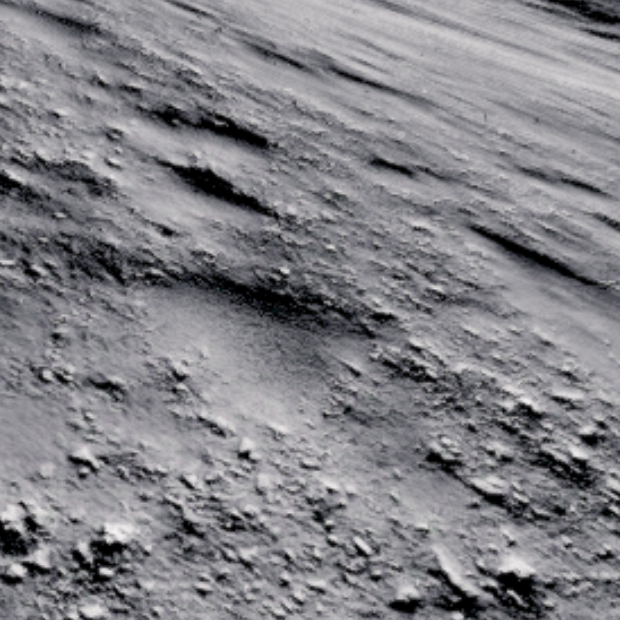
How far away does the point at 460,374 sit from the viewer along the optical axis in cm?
345

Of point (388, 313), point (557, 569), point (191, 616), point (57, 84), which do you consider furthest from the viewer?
point (57, 84)

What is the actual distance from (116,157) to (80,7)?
340cm

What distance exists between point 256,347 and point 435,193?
2988 mm

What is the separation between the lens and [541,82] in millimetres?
15014

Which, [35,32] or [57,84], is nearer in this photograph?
[57,84]

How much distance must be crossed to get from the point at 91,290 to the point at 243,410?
81 cm

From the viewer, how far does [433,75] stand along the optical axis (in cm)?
1043

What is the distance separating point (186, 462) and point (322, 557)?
0.50 metres

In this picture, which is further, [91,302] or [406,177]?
[406,177]

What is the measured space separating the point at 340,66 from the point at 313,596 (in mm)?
7355

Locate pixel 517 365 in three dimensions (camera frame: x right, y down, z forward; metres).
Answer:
(1.01, 0.24, 3.73)

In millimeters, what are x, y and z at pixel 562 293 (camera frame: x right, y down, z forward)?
(1583, -143, 4762)

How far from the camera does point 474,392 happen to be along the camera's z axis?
3369 mm

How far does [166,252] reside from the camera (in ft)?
11.0

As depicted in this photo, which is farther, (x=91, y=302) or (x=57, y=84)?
(x=57, y=84)

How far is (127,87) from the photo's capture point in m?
5.09

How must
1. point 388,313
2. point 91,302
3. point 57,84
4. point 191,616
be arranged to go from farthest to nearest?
point 57,84
point 388,313
point 91,302
point 191,616

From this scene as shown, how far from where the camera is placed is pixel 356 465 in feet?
8.75

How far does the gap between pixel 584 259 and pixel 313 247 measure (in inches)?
98.2

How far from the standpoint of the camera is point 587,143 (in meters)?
9.78

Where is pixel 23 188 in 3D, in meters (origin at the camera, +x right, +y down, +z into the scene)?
(-1.38, -0.59, 3.34)

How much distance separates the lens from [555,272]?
16.5 feet
